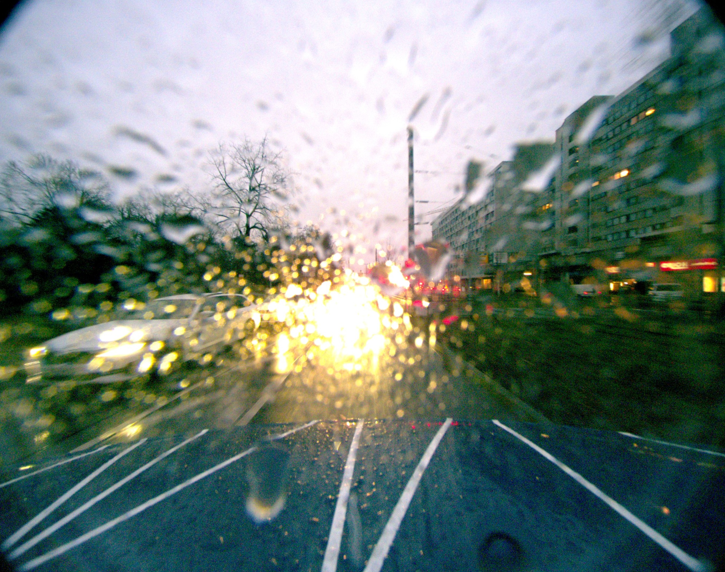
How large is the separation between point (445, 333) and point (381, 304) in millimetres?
15192

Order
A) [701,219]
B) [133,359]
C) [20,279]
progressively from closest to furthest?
[133,359], [20,279], [701,219]

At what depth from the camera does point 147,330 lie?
5015mm

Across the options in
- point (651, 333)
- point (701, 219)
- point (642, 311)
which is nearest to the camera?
point (651, 333)

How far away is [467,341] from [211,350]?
677cm

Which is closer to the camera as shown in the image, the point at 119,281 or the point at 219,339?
the point at 219,339

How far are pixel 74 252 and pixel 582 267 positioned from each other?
6267 cm

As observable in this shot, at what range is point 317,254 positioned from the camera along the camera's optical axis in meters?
40.5

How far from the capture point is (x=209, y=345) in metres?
5.83

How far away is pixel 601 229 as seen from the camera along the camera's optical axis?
51.1 metres

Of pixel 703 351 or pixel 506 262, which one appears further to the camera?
pixel 506 262

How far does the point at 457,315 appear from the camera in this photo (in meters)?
11.9

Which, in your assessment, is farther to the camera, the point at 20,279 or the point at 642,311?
the point at 20,279

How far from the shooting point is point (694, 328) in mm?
10168

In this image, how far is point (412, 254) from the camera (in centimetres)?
1283

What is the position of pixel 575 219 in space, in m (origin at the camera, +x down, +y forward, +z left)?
(-13.72, 54.25, -44.29)

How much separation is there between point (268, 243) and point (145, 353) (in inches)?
1128

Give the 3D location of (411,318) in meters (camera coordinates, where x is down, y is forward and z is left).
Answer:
(1.48, 11.96, -2.27)

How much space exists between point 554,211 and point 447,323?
231 feet

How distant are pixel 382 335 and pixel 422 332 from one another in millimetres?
1326

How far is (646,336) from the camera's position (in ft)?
28.2

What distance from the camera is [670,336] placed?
8.67m

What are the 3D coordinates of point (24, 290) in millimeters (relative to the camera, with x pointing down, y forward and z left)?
(291, 18649, 24204)
